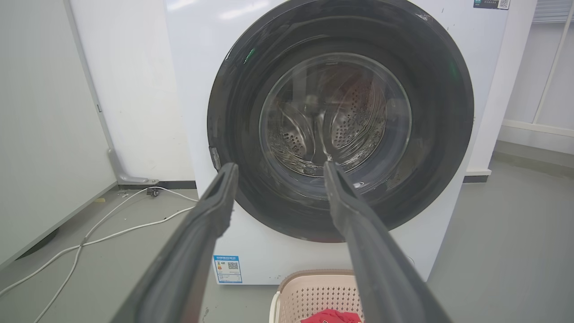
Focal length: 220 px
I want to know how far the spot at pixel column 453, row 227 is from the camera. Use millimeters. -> 856
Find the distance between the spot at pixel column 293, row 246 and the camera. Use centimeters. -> 56.6
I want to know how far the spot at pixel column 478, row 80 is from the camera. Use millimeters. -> 401
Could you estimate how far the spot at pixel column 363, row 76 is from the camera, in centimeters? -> 41.7
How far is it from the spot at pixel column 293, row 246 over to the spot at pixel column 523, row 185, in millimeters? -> 1328
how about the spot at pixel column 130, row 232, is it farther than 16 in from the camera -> yes
